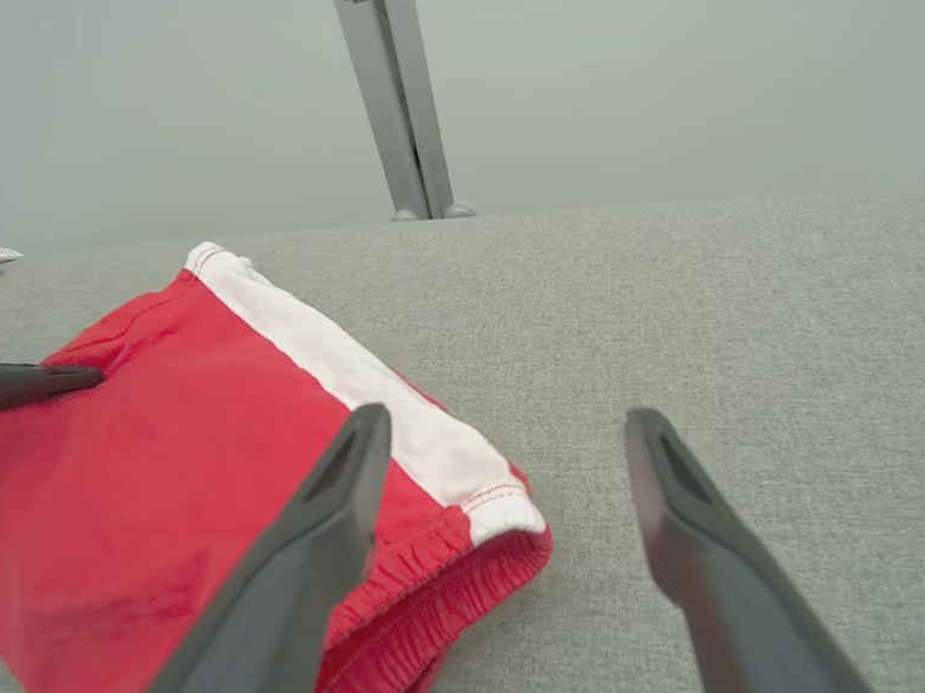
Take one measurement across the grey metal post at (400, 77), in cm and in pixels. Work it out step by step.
True size: about 7.8 cm
Edges: (360, 88), (427, 71)
Size in pixels = sqrt((427 - 360)^2 + (88 - 71)^2) = 69 px
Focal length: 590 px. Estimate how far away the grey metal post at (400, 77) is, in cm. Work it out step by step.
Distance from the camera = focal length * true size / size in pixels = 590 * 7.8 / 69 = 66.7 cm
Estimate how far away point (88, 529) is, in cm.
23.1
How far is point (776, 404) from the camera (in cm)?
24.3
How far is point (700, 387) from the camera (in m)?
0.255
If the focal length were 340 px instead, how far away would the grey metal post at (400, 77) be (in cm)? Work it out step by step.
Distance from the camera = focal length * true size / size in pixels = 340 * 7.8 / 69 = 38.4 cm
